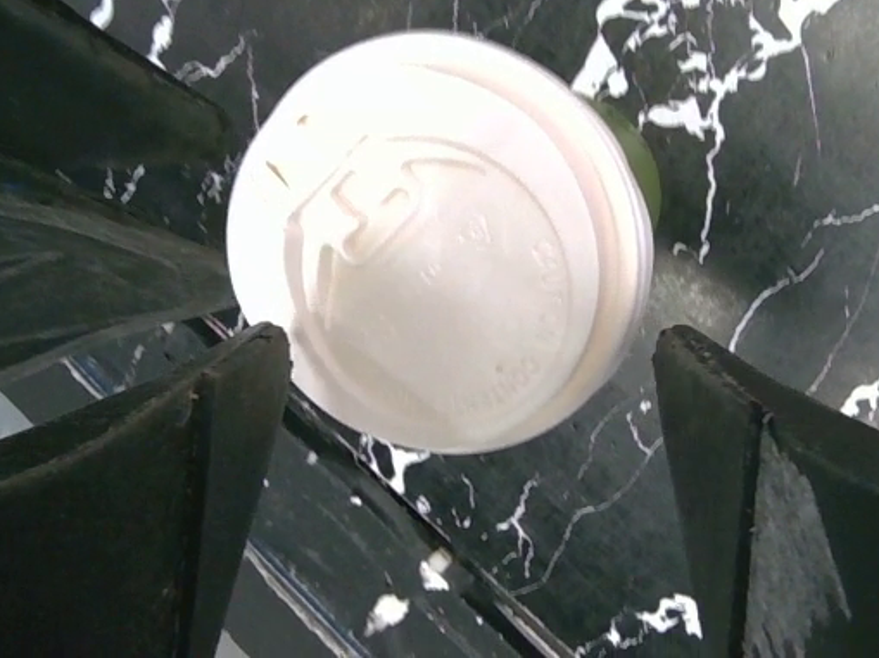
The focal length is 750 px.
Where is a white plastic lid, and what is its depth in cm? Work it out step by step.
Pixel: (441, 230)
Edge pixels: (288, 91), (590, 393)
Apparent size = sqrt((590 - 288)**2 + (393 - 91)**2) = 427 px
Physical size ~ 8.7 cm
Distance = focal length * physical size / apparent size = 750 * 8.7 / 427 = 15.3 cm
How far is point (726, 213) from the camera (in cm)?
24.1
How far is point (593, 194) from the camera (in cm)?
13.8
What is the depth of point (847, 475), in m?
0.07
